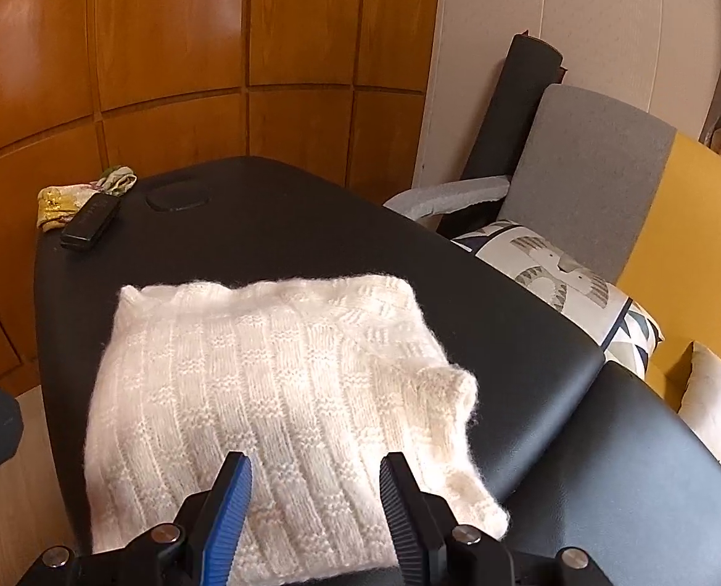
<question>distance from camera to the spot at (339, 235), in cm?</question>
<answer>~54.8 cm</answer>
<question>Tell me the distance from the viewpoint to the spot at (203, 583). (Unit: cm)</question>
<answer>~5.5 cm</answer>
<question>Could you estimate how far the spot at (266, 404) is from the camera, in cm?</question>
<answer>~19.9 cm</answer>
<question>Estimate the true distance between the spot at (266, 404) and the spot at (433, 103). (Unit: cm)</question>
<answer>~153.7 cm</answer>
